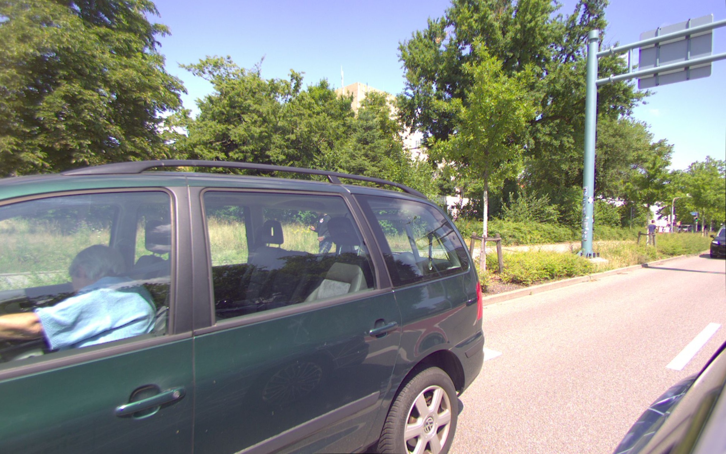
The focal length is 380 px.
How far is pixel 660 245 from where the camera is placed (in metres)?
16.2

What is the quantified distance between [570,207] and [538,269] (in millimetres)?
20084

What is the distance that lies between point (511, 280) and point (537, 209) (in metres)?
17.5

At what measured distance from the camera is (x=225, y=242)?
171 centimetres

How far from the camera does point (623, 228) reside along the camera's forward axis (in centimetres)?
3249

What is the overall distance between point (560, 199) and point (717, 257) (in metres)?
10.2

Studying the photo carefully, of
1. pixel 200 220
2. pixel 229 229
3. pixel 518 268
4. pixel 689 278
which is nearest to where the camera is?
pixel 200 220

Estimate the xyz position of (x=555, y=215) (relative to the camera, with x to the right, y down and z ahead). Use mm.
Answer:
(12570, -456, 23947)

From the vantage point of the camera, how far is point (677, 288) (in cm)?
901

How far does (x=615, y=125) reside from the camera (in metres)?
33.3

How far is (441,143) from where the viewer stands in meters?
8.57

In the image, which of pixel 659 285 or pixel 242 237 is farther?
pixel 659 285

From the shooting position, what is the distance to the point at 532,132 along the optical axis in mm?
23558

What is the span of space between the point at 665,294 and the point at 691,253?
14.5 m

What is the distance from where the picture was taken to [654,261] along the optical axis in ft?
47.4

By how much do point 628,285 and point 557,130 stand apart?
1680 cm

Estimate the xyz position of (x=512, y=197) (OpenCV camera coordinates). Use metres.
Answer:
(9.43, -1.47, 22.85)

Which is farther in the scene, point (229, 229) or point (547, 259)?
point (547, 259)

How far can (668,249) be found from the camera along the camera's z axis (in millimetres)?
17533

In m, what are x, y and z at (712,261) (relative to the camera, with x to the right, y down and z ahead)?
(14.81, 1.55, 15.68)

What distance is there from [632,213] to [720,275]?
29.5 meters

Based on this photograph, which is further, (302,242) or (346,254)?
(346,254)

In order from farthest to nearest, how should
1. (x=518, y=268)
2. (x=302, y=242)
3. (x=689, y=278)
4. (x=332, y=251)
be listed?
(x=689, y=278) > (x=518, y=268) > (x=332, y=251) > (x=302, y=242)
